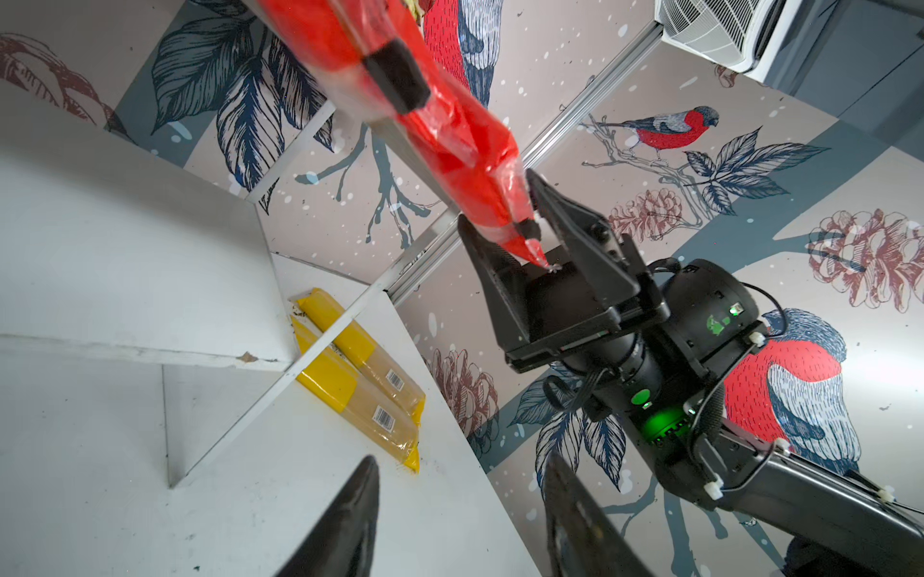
Distance from the fingertips to the red-ended spaghetti packet seen at (357, 41): 105 millimetres.
Along the gripper's pointing direction, the yellow packet seen at (332, 377) lies ahead of the fingertips by 313 millimetres.
The yellow packet seen at (332, 377) lies to the gripper's left.
